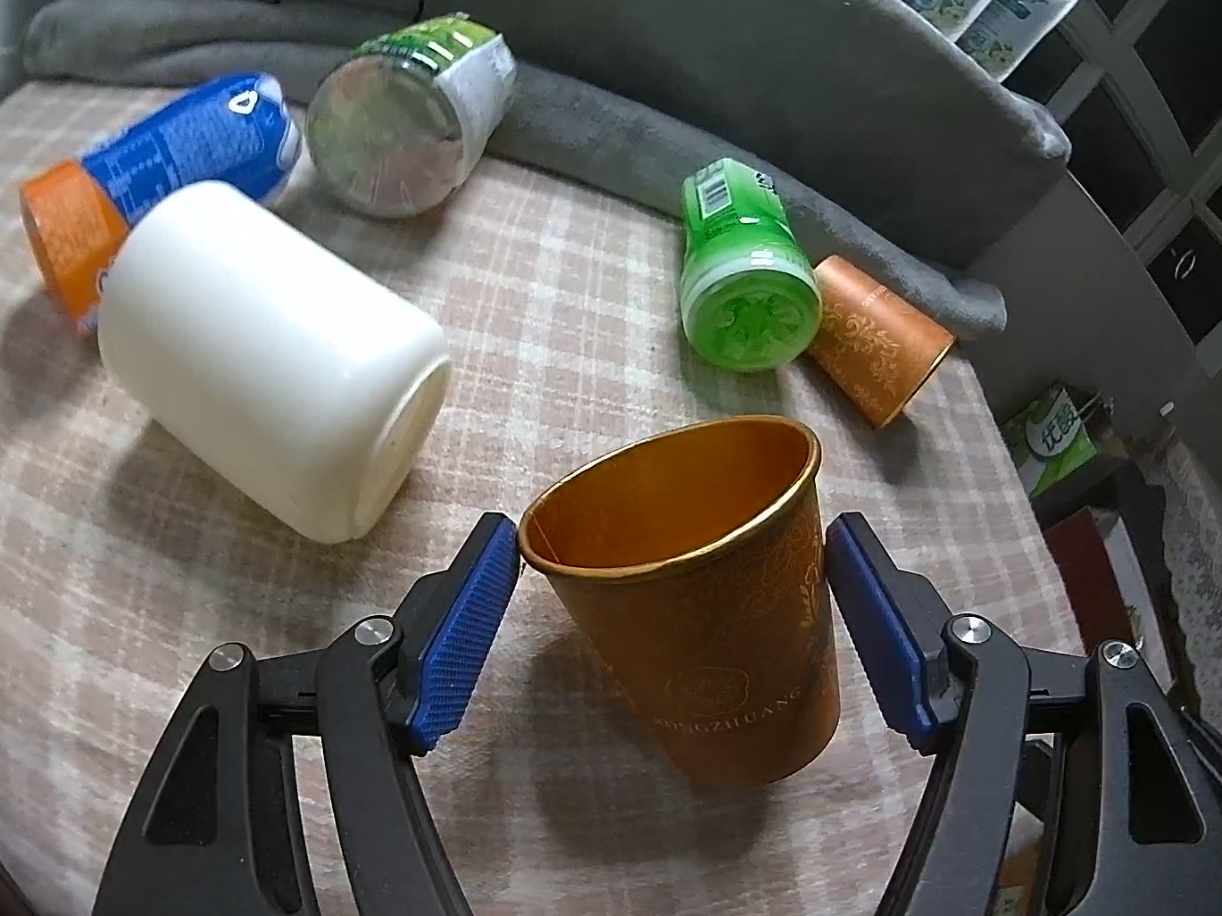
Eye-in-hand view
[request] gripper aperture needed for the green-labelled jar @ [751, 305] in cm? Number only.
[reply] 5.8
